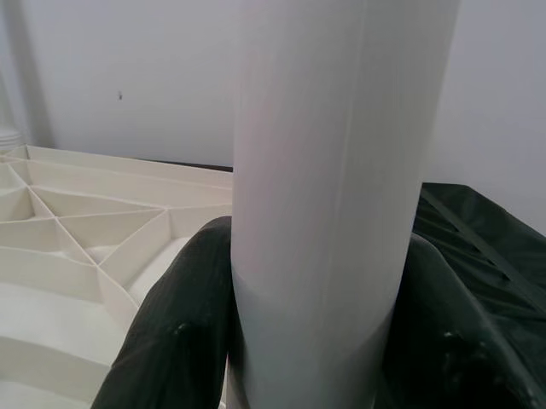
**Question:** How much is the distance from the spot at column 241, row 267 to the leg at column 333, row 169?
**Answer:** ~2.4 centimeters

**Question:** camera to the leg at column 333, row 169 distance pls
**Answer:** ~5.4 centimeters

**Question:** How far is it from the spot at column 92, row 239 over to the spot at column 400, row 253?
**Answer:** ~32.7 centimeters

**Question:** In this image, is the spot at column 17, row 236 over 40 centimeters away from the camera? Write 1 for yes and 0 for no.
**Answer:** 0

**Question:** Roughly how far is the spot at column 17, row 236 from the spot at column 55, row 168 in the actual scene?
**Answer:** ~18.6 centimeters

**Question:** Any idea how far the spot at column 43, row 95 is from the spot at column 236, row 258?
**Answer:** ~61.7 centimeters

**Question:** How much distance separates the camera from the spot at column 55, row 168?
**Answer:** ~47.8 centimeters

